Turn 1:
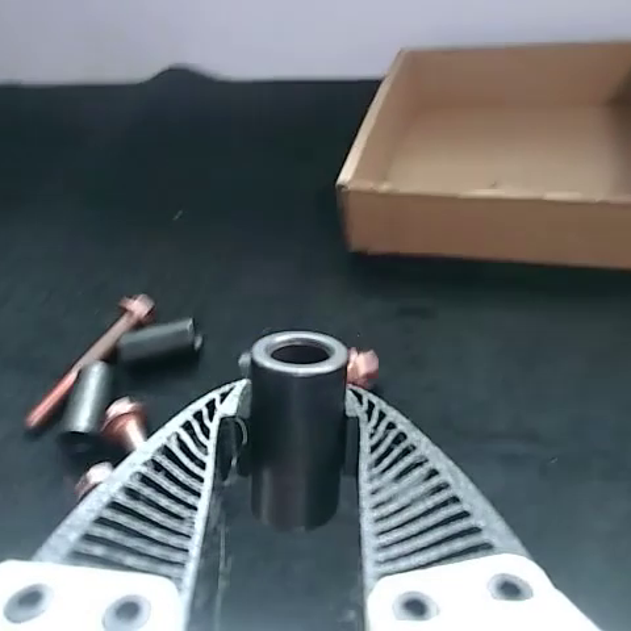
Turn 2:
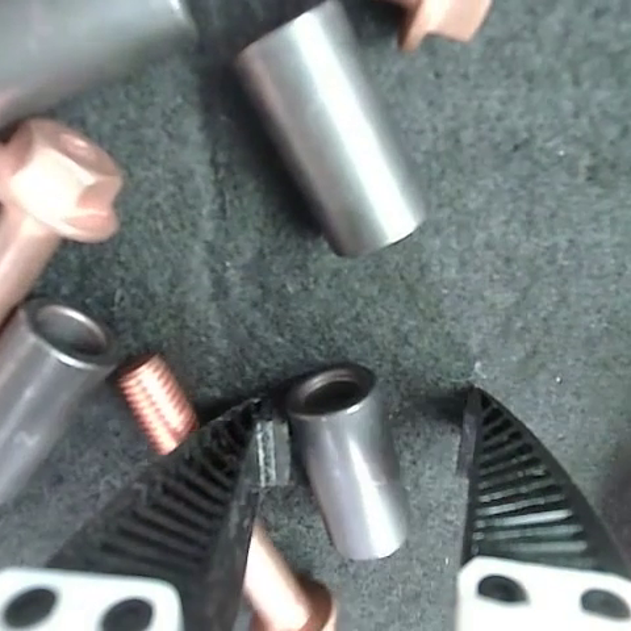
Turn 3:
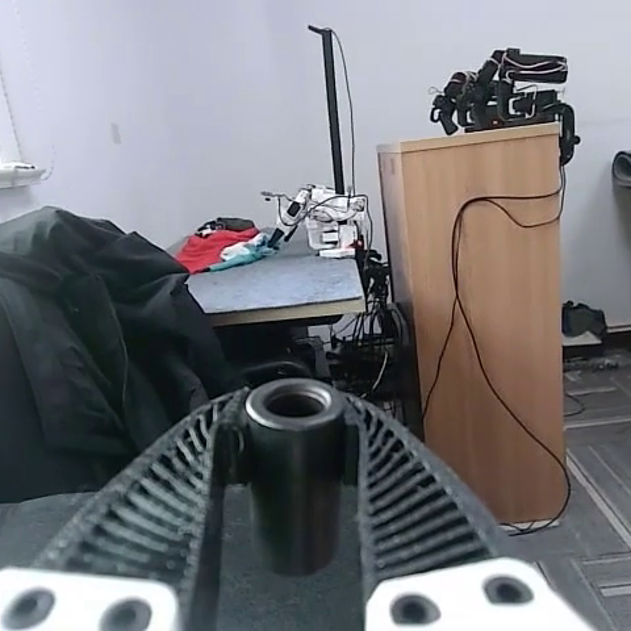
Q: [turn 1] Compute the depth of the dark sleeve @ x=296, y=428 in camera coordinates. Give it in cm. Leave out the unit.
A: 11.6
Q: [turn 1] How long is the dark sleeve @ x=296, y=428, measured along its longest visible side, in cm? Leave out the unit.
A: 4.1
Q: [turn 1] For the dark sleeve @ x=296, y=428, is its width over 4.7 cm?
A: No
